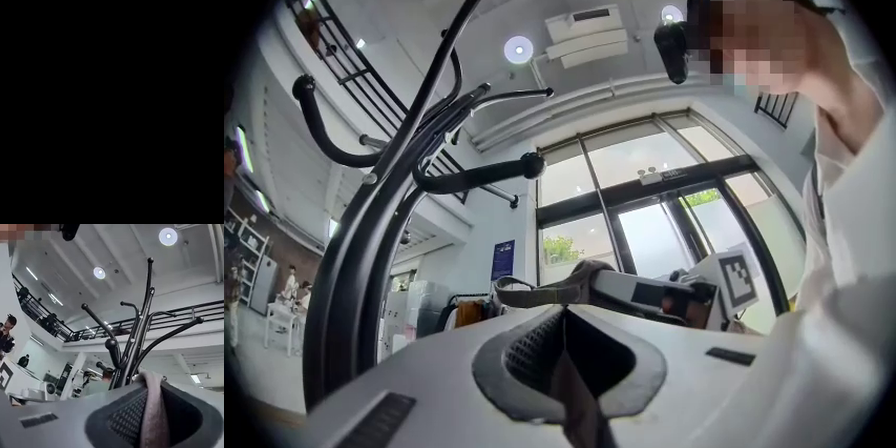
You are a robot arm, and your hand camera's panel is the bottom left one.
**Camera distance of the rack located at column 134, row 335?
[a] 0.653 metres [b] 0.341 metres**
[b] 0.341 metres

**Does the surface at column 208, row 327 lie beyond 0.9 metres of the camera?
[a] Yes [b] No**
[a] Yes

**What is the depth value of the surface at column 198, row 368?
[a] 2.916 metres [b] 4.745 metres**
[a] 2.916 metres

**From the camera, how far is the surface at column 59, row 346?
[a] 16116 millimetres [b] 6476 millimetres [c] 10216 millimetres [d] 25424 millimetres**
[b] 6476 millimetres

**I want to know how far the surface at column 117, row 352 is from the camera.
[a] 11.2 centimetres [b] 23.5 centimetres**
[b] 23.5 centimetres

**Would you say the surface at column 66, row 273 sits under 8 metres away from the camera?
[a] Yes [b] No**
[a] Yes

